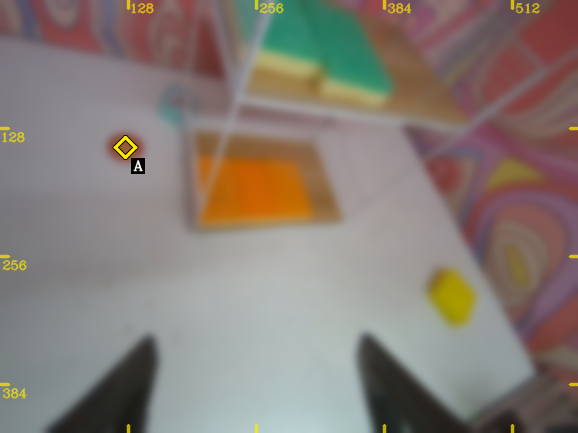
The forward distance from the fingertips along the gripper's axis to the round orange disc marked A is 0.340m.
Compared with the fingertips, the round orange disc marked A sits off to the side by 0.210m to the left.
